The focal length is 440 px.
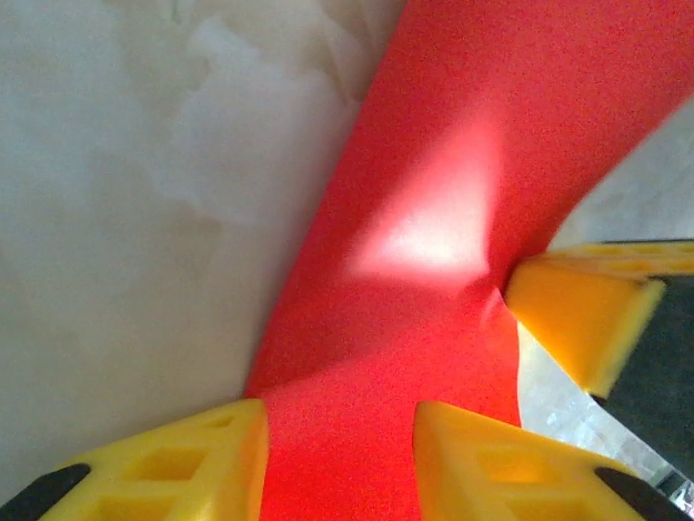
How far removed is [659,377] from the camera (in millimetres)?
107

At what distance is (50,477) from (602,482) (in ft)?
0.255

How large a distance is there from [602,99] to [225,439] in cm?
14.1

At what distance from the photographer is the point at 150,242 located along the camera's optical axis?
71mm

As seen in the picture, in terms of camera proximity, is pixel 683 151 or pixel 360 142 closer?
pixel 360 142

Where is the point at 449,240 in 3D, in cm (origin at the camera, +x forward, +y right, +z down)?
(11.3, 2.6, -0.5)

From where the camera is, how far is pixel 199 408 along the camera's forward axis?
0.284 ft

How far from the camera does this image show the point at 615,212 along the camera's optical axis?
0.168 m

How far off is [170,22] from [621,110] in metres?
0.142

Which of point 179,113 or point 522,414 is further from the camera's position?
point 522,414

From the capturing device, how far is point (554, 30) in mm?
111

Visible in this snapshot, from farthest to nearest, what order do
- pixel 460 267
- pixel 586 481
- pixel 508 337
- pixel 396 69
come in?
1. pixel 508 337
2. pixel 460 267
3. pixel 396 69
4. pixel 586 481

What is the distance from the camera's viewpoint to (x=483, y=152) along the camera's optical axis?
109 millimetres

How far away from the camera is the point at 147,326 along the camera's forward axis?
0.075 m

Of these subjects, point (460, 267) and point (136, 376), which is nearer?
point (136, 376)

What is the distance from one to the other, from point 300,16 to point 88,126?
39 millimetres

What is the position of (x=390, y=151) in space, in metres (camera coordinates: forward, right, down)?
(0.092, 0.009, -0.023)

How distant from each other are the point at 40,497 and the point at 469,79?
107mm

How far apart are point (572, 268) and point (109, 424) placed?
0.117m

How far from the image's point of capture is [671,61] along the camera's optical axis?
0.153 metres

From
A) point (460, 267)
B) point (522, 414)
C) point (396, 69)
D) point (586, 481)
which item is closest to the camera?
point (586, 481)

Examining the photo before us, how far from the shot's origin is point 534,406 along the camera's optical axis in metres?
0.181

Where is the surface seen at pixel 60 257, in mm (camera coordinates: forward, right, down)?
(64, -43, -1)
